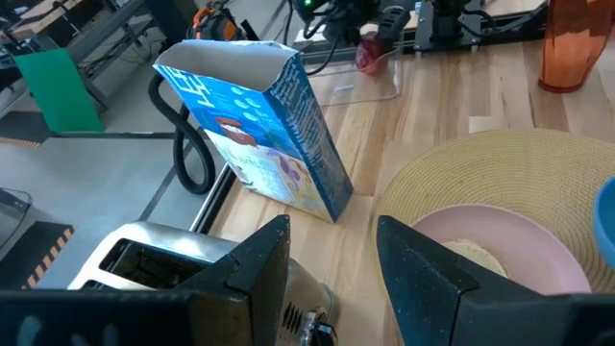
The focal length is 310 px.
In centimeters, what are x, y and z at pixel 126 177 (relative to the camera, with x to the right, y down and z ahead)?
(-142.5, 1.6, 240.2)

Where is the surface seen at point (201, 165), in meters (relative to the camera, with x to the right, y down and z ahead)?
(-0.757, -0.066, 2.169)

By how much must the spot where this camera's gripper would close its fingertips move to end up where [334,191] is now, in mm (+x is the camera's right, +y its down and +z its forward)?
(26, 5, 342)

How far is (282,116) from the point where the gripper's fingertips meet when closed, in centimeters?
22.1

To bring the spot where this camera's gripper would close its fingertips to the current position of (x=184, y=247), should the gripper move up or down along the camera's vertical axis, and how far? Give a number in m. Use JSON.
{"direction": "down", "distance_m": 0.053}

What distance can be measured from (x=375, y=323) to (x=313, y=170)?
0.671ft

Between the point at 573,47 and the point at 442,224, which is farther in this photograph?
the point at 573,47

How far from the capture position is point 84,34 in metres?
2.992

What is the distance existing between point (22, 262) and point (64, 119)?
61.61 inches

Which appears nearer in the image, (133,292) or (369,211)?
(133,292)

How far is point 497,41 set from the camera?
629 millimetres

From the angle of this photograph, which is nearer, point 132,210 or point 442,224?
point 442,224

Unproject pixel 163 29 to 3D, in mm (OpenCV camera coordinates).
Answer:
(-1633, -1632, 3451)

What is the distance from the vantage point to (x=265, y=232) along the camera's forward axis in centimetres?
9.0

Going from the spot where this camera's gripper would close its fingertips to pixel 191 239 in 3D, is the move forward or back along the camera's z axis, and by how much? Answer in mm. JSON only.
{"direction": "forward", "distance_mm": 206}

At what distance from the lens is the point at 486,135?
50.0 cm

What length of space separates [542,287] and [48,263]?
267.3cm

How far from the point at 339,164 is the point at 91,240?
2254mm

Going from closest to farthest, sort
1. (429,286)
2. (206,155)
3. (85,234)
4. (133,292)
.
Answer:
(133,292) → (429,286) → (206,155) → (85,234)

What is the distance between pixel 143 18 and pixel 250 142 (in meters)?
4.245

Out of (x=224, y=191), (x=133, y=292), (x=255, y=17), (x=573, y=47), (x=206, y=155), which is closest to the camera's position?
(x=133, y=292)

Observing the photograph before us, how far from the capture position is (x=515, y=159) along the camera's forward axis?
0.459 m

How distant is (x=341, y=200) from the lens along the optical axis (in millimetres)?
483

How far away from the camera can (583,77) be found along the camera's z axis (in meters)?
0.488

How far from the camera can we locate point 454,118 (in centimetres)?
54.6

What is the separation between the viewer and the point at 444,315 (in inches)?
2.53

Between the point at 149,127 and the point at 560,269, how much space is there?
9.919 feet
